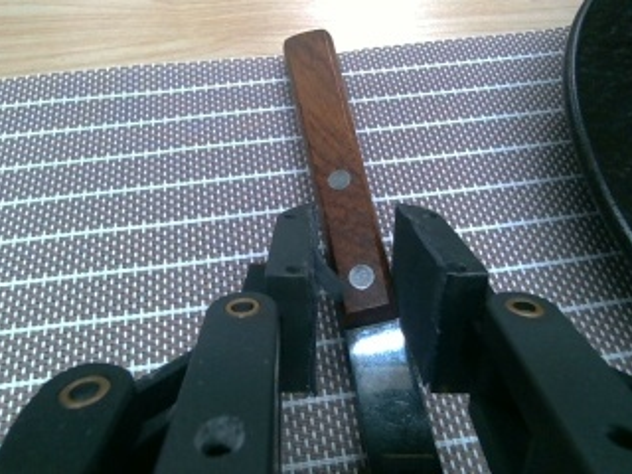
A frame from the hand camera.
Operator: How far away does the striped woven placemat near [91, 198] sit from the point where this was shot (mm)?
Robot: About 121 mm.
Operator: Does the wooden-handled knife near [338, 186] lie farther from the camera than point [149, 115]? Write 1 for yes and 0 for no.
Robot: 0
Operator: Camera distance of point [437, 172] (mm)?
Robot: About 127 mm.
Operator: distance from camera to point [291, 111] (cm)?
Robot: About 13.8 cm.
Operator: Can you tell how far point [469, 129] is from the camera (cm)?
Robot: About 13.5 cm.
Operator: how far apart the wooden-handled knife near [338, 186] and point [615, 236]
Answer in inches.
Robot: About 2.4 in.
